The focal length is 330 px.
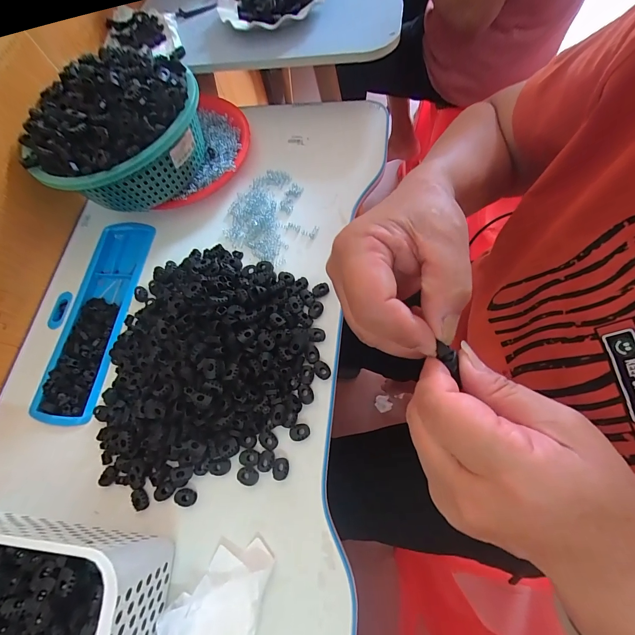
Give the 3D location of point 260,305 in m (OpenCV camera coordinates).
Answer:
(-0.070, -0.015, 0.398)

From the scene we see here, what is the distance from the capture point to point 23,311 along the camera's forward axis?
48.1cm

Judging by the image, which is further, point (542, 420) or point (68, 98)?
point (68, 98)

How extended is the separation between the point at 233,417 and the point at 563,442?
29.6 centimetres

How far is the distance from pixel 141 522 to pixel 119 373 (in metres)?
0.173

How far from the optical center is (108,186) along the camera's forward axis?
42.1 cm

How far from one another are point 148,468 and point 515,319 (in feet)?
1.327

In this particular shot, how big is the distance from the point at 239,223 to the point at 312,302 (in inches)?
7.10

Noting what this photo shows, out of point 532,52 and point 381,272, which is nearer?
point 381,272

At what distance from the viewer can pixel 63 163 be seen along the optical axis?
0.403 meters

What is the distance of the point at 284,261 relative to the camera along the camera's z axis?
0.449 meters

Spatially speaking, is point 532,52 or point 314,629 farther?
point 532,52

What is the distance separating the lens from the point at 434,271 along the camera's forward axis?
157 mm

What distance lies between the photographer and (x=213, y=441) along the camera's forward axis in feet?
1.165

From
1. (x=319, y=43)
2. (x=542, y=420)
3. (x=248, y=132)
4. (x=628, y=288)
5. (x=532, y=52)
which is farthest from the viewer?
(x=532, y=52)

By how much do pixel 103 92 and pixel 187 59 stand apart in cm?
28.8

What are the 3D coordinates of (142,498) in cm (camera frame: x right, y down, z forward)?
(-19.3, 19.8, 35.7)

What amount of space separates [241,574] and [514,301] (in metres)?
0.358

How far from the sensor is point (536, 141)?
0.270 metres

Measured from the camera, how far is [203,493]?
0.352m

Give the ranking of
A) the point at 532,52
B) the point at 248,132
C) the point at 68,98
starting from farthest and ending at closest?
1. the point at 532,52
2. the point at 248,132
3. the point at 68,98

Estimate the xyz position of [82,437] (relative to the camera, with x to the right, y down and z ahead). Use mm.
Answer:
(-289, 148, 401)

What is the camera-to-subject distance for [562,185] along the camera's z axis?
23.7 cm
